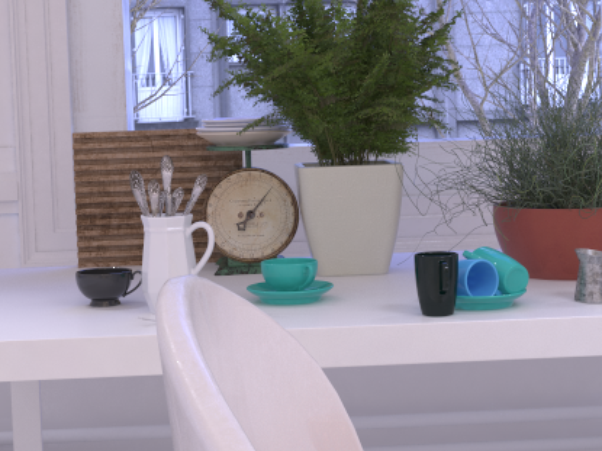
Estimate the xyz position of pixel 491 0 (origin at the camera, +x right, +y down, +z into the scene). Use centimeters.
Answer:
(87, -103, 589)

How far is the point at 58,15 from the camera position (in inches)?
98.8

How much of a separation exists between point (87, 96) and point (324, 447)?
2.13 metres

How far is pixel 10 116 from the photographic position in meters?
2.52

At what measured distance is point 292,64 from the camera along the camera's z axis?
1.88 m

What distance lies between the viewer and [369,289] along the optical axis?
1872mm

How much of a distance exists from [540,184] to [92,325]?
70cm

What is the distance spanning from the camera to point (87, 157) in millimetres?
2226

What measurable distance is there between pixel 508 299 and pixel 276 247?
21.7 inches

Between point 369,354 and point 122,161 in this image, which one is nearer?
point 369,354

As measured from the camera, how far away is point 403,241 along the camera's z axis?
258 cm

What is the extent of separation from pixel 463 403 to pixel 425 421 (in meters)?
0.11

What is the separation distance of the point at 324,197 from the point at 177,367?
171 centimetres

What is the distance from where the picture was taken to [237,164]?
2.24 metres

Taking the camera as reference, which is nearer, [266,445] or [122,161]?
[266,445]

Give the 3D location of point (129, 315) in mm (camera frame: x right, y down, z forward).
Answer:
(-227, 119, 1707)

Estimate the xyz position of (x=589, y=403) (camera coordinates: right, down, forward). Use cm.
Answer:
(59, 36, 264)

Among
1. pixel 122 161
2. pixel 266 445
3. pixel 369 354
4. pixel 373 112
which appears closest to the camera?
pixel 266 445

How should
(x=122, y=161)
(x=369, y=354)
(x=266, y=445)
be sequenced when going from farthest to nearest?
(x=122, y=161) > (x=369, y=354) > (x=266, y=445)

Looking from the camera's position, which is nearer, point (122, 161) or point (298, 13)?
point (298, 13)

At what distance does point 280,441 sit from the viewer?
457mm

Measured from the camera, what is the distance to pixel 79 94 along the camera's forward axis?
2.56m

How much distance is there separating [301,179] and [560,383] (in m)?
0.92
